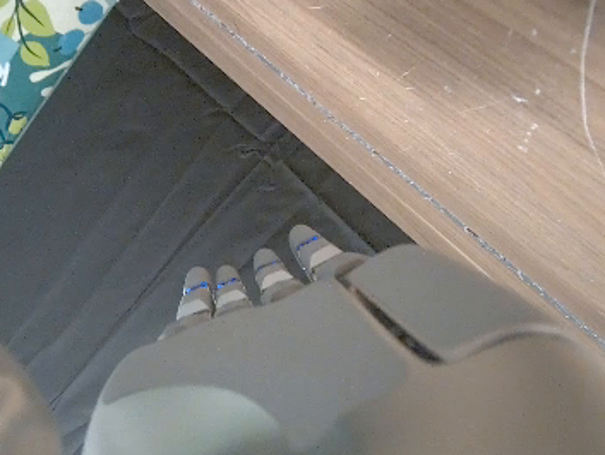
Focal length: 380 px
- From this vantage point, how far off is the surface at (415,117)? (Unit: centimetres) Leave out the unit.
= 27.5
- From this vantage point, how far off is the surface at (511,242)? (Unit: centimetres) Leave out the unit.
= 34.3
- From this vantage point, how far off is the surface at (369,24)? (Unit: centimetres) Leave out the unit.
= 22.0
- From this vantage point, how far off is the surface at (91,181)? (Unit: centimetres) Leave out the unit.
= 72.5
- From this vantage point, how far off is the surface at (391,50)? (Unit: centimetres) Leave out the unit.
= 22.5
